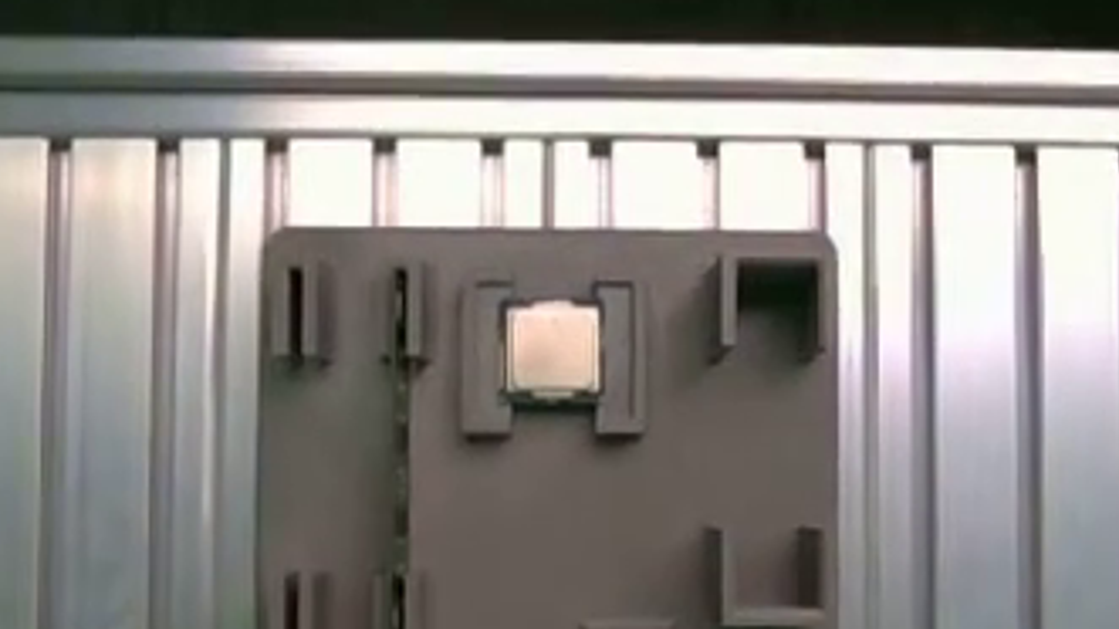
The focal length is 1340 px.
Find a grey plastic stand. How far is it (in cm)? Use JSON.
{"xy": [552, 444], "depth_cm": 47.5}
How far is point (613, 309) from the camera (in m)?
0.471
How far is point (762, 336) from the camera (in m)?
0.482
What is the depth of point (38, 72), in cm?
48.4
